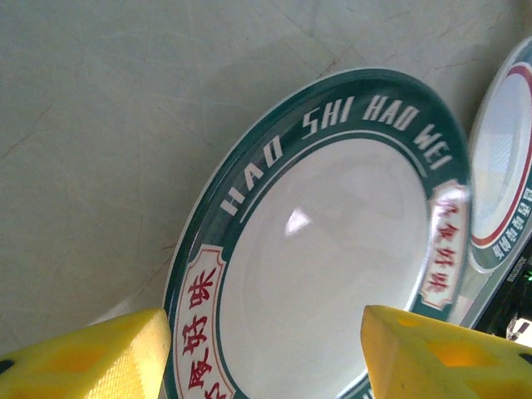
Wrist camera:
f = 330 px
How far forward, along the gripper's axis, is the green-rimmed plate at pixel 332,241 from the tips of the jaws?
6.3cm from the fingertips.
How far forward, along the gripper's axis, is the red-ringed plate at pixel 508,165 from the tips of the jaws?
19.8cm from the fingertips.
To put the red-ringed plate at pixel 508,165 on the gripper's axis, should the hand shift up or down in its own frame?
The gripper should go down.
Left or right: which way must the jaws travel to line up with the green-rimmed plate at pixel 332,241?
The green-rimmed plate at pixel 332,241? right.
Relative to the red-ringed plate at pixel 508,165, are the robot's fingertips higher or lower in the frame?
In the frame, the robot's fingertips appear lower than the red-ringed plate at pixel 508,165.
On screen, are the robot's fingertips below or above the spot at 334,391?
In the camera image, the robot's fingertips are above the spot at 334,391.
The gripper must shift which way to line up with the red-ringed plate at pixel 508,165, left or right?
Pretty sure it's right.
